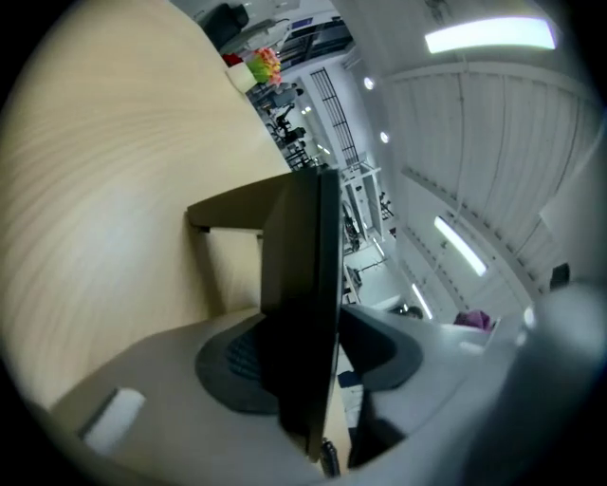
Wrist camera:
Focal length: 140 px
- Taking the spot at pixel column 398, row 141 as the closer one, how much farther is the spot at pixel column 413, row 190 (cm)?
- 42 cm
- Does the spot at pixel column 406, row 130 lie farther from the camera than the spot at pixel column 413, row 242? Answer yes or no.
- no
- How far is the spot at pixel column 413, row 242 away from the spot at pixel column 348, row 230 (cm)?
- 195 cm
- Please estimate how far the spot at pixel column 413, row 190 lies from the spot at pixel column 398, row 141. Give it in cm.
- 105 cm
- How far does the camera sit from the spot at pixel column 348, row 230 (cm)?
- 292 cm
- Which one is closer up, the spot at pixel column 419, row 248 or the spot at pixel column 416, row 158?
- the spot at pixel column 416, row 158
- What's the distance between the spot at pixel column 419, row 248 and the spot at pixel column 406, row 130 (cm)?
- 270 cm
